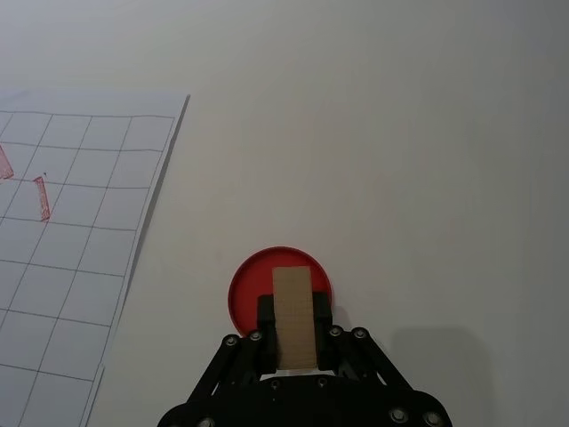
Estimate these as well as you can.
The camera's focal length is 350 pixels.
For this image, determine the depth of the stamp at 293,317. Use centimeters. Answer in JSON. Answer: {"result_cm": 16.0}
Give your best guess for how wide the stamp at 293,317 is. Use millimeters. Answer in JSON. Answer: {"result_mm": 17}
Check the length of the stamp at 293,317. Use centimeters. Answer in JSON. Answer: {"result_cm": 4.6}
